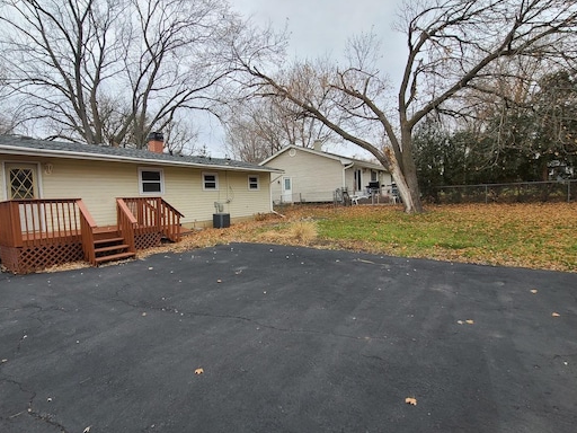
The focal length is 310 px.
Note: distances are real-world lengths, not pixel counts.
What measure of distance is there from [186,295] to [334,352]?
2625 millimetres

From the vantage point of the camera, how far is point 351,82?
15.5 metres

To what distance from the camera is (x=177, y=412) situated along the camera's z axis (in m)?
2.19

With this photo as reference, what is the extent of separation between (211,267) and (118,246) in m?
2.85

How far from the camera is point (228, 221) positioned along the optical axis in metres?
13.3

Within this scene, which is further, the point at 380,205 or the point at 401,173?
the point at 380,205

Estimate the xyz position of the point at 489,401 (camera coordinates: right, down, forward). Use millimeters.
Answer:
(1427, 1325, 2385)

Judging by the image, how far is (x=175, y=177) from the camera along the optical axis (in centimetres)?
1184

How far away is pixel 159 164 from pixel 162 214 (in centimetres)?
241

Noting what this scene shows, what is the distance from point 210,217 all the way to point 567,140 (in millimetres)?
12174

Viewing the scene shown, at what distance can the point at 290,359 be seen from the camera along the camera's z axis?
293cm

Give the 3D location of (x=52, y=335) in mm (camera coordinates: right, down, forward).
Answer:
(-2747, 1377, 3400)

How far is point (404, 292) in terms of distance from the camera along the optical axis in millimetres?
4790

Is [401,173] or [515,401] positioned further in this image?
[401,173]

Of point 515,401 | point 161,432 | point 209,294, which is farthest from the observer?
point 209,294

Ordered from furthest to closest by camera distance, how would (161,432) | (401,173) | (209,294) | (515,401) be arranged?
(401,173) > (209,294) > (515,401) > (161,432)

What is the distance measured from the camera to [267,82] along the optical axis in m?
15.8

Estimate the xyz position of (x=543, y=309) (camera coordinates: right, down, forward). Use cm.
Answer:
(312, 114, 414)

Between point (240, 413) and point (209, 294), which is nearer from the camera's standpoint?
point (240, 413)

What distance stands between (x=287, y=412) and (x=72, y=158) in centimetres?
944

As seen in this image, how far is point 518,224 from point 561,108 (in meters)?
3.49

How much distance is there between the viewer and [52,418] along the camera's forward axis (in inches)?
82.5

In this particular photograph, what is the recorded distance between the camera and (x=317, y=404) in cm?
232
